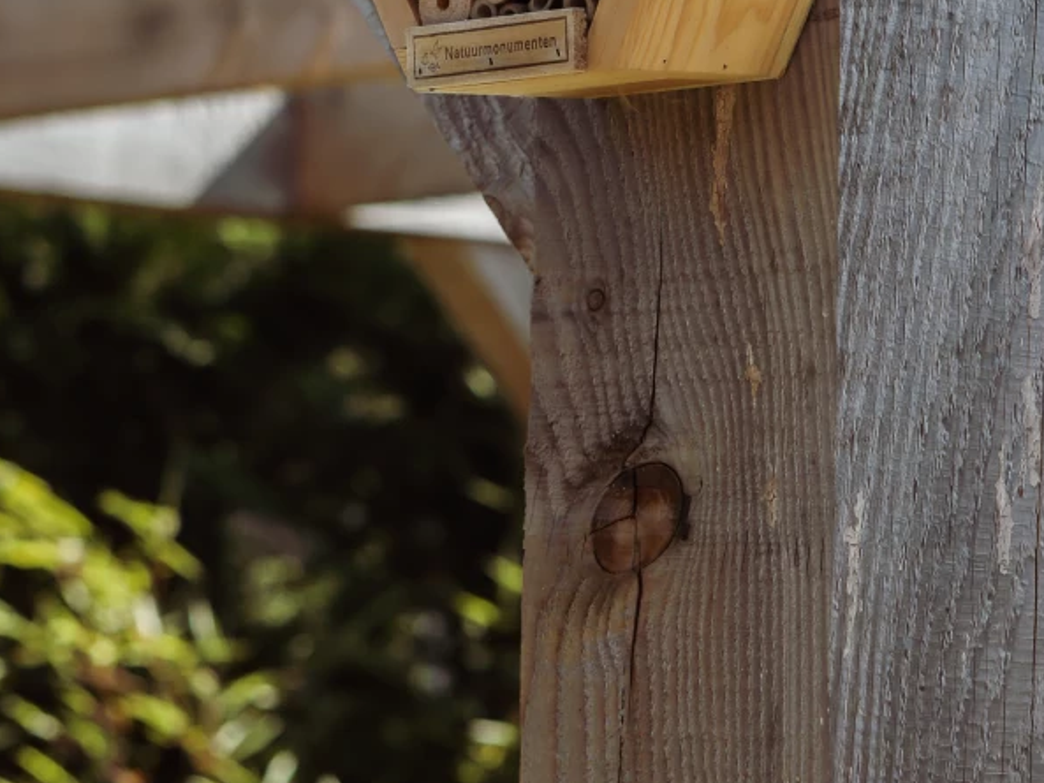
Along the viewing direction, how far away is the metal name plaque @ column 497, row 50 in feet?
4.1

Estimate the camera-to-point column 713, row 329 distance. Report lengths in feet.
4.2

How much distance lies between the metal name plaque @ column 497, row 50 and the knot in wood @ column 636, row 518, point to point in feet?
0.6

